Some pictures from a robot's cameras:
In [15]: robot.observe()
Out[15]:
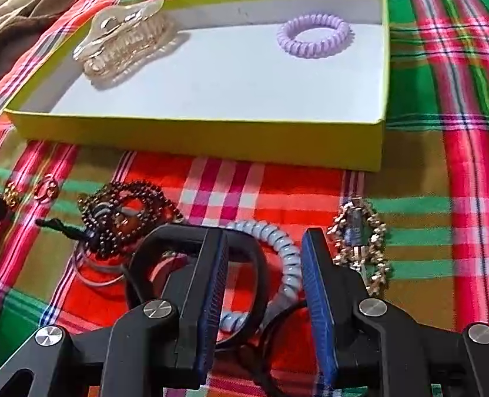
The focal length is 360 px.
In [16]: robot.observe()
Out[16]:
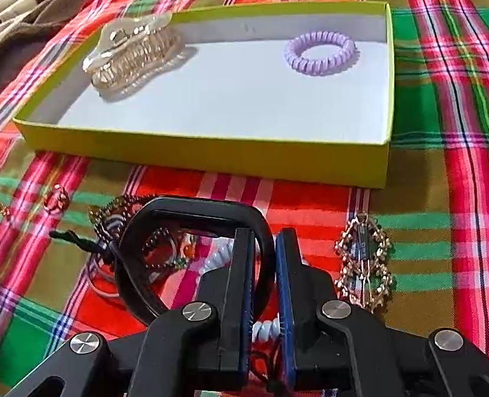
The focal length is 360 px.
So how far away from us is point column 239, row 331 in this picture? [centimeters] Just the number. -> 7.5
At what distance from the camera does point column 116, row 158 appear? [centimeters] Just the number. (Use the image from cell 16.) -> 23.1
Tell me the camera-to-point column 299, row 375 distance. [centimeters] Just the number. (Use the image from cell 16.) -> 6.8
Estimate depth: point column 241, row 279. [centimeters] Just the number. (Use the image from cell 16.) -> 9.3
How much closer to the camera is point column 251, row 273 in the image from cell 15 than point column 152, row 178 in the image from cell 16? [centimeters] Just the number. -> 6.2
